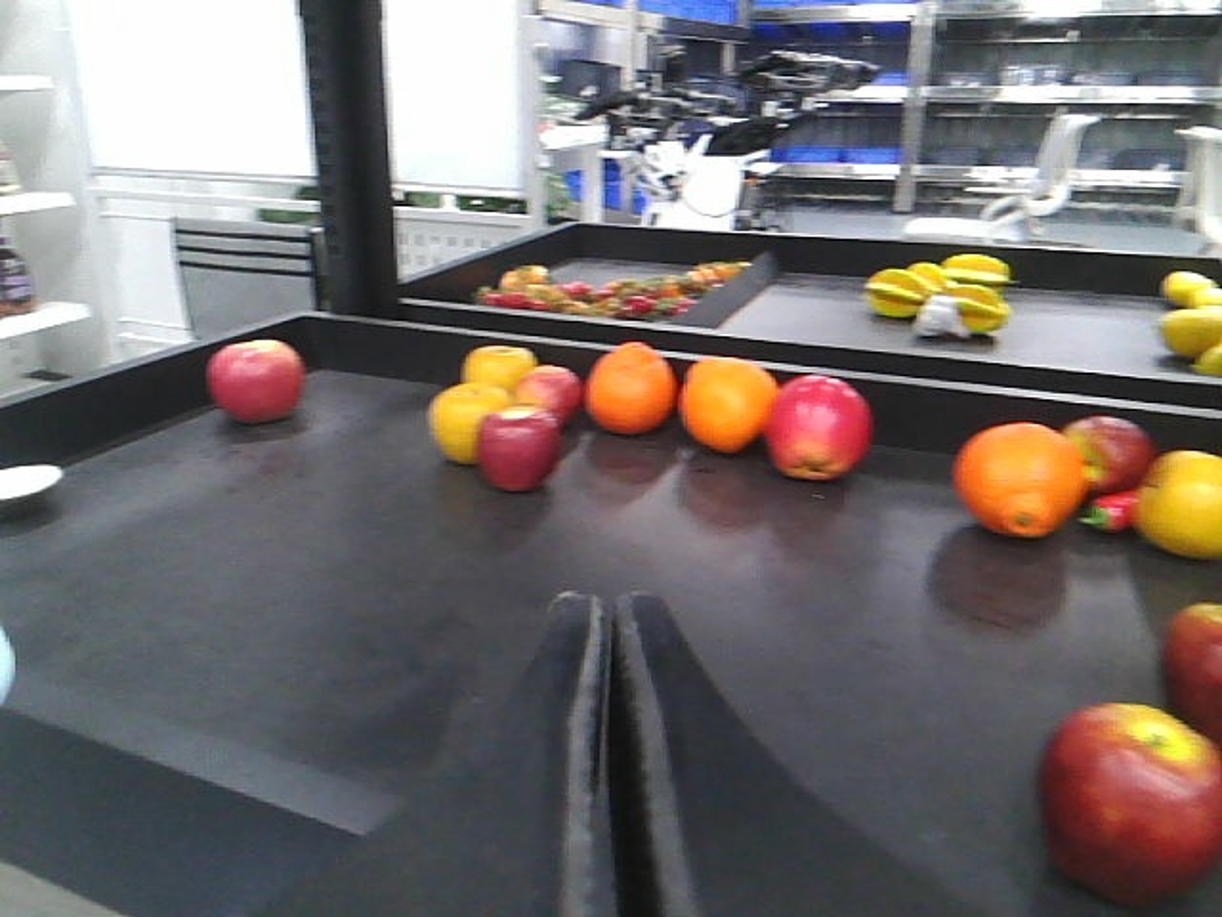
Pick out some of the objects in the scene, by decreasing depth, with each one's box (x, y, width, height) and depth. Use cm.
1. yellow fruit: [1161, 271, 55, 37], 144.5 cm
2. yellow fruit: [865, 267, 65, 52], 142.7 cm
3. yellow fruit: [947, 285, 63, 49], 131.7 cm
4. yellow fruit: [1159, 306, 63, 53], 121.0 cm
5. red apple: [206, 340, 100, 84], 98.8 cm
6. red apple: [512, 365, 70, 61], 98.4 cm
7. orange fruit: [584, 342, 94, 94], 96.3 cm
8. orange fruit: [678, 357, 99, 96], 91.2 cm
9. yellow fruit: [428, 382, 86, 82], 89.6 cm
10. red apple: [764, 374, 109, 106], 84.6 cm
11. red apple: [477, 405, 84, 86], 83.1 cm
12. red apple: [1062, 415, 95, 80], 80.3 cm
13. red chili pepper: [1081, 489, 57, 44], 77.0 cm
14. orange fruit: [953, 422, 135, 115], 74.3 cm
15. yellow fruit: [1134, 449, 88, 111], 71.3 cm
16. red apple: [1163, 602, 59, 143], 51.4 cm
17. red apple: [1039, 703, 183, 204], 40.3 cm

